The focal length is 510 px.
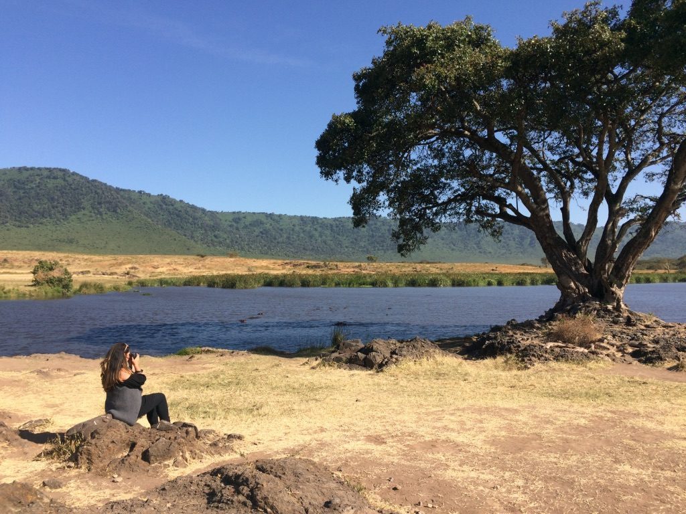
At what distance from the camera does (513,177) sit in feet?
54.6

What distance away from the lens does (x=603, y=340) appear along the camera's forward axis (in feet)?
47.9

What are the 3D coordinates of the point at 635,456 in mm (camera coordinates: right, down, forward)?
(3619, 2475, 6340)

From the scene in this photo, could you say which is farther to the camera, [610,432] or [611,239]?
[611,239]

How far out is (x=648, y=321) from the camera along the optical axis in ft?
53.8

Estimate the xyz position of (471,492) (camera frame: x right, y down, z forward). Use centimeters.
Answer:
(133, 245, 532)

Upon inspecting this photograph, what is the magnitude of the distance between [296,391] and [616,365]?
8.23 metres

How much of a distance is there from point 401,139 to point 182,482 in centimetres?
1323

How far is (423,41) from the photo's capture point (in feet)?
51.9

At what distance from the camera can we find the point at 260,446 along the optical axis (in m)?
6.71

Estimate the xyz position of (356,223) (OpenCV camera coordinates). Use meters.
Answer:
(0.55, -1.35, 20.39)

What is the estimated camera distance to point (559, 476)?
5.72 metres

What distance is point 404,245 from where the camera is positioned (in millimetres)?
21438

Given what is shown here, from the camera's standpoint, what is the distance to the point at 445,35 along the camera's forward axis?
1606 cm

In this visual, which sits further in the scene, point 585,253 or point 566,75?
point 585,253

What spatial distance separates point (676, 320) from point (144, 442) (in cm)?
2713

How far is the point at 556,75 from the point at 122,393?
14279 millimetres

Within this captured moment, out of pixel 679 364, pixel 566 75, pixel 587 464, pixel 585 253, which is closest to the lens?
pixel 587 464

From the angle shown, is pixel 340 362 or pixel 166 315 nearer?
pixel 340 362

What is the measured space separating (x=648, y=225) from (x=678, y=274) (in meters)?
66.2

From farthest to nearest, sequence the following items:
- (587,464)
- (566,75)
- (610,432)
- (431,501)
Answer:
(566,75) > (610,432) > (587,464) > (431,501)

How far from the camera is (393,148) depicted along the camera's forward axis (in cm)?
1719

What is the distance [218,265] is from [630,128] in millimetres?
69430
